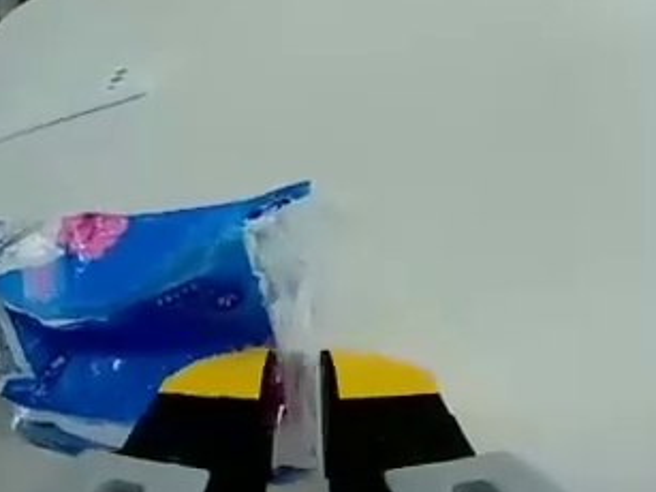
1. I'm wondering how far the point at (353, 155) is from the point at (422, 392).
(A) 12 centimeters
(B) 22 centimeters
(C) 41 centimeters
A
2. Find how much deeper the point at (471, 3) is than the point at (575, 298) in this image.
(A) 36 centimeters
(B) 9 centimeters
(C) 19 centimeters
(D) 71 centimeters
B
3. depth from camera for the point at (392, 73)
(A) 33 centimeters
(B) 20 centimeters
B
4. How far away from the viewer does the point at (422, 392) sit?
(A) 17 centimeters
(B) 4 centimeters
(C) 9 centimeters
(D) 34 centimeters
C
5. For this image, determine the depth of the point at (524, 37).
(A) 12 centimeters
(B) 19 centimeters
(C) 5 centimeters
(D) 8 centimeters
B
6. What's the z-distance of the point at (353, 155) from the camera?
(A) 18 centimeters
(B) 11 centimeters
A
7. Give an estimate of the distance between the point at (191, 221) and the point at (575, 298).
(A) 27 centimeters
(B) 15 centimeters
B
